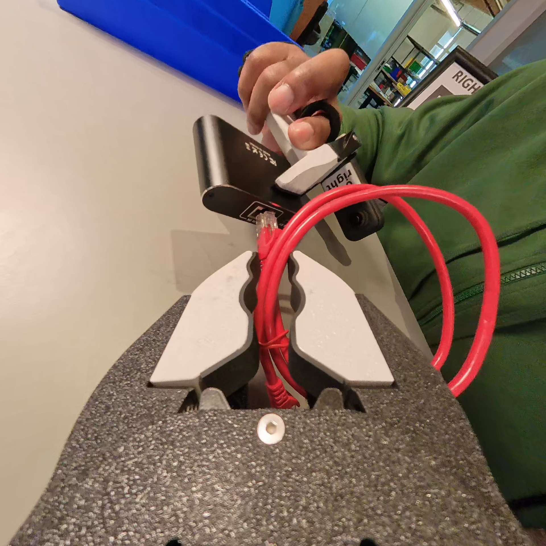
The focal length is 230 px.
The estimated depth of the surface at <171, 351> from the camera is 2.8 in.
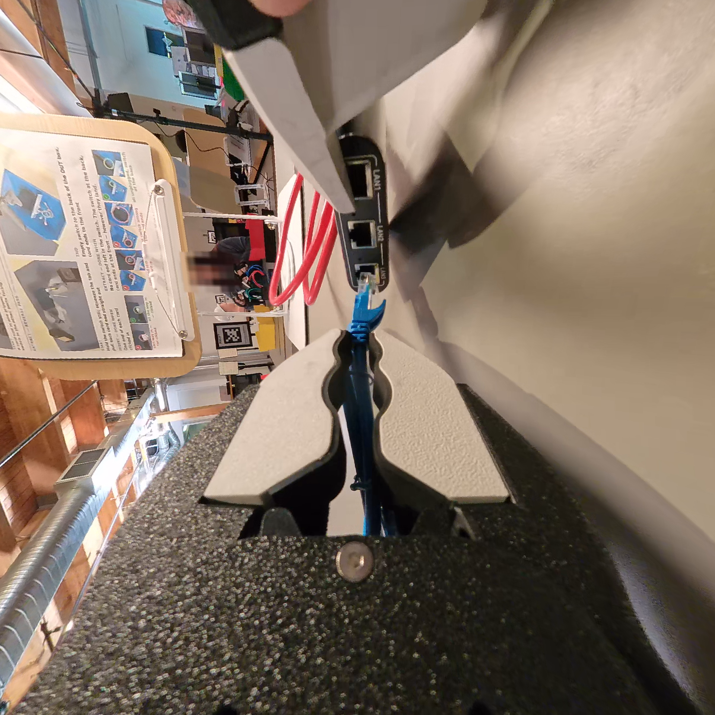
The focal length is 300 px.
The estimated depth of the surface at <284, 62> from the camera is 2.6 in.
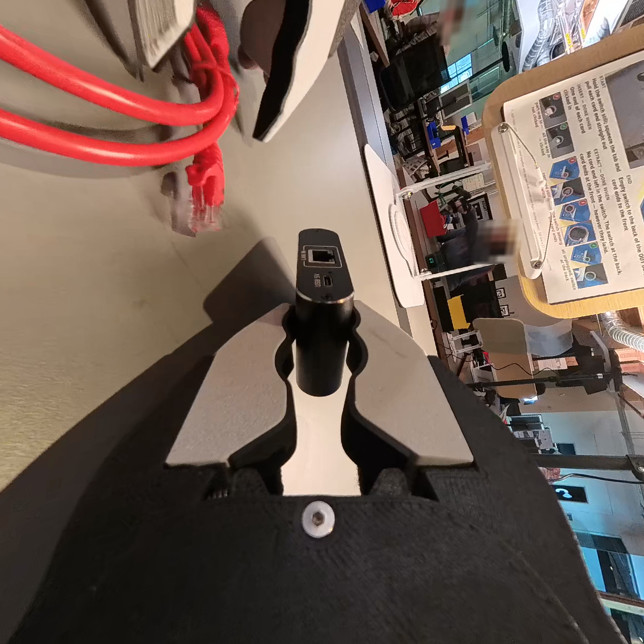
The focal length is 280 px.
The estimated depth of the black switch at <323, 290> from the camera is 4.1 in.
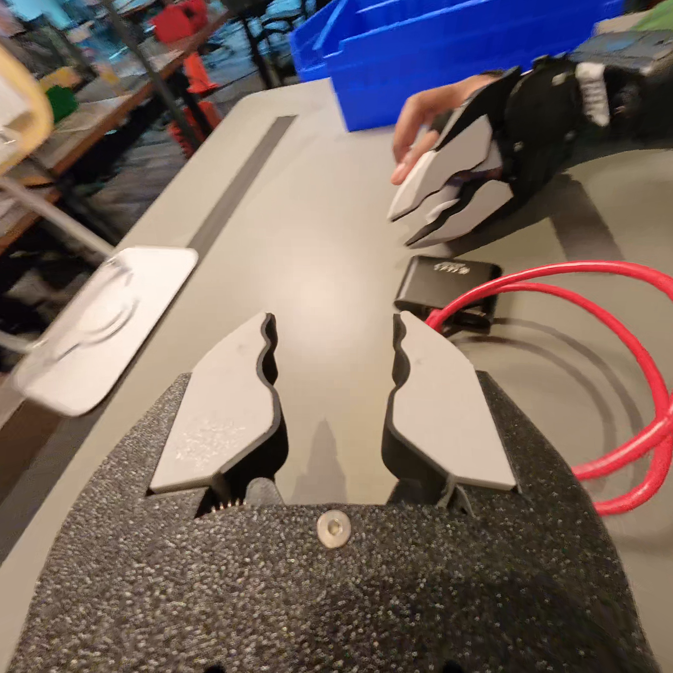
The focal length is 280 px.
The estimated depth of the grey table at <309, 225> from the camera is 13.5 in.
